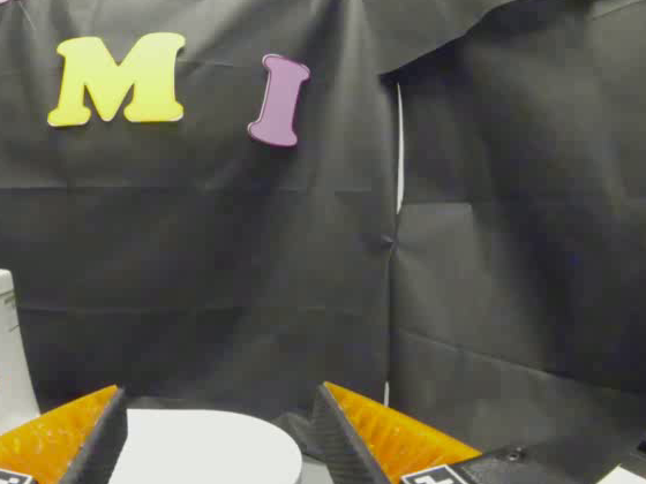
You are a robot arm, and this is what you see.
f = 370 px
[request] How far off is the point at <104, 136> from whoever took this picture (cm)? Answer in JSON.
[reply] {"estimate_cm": 82.7}
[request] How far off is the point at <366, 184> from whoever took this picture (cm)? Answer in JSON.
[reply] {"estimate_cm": 107.4}
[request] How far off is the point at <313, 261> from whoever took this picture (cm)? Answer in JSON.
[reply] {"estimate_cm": 112.5}
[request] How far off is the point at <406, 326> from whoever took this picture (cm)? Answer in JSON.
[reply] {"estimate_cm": 103.8}
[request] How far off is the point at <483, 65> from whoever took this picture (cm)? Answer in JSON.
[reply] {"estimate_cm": 73.0}
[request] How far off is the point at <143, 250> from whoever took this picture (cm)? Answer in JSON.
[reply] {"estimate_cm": 96.2}
